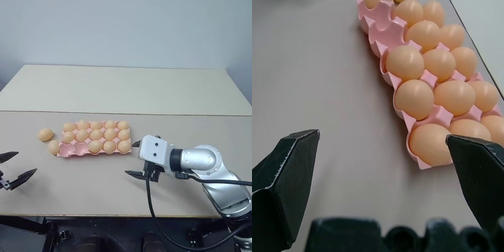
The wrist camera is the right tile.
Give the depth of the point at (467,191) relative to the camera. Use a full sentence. From where the picture was taken, the point at (467,191) is about 87 millimetres away.
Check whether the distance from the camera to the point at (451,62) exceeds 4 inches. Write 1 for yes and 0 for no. 1
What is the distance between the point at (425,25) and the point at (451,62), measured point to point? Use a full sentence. The point at (425,25) and the point at (451,62) are 56 millimetres apart.
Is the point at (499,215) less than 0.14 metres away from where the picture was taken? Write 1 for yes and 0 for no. 1
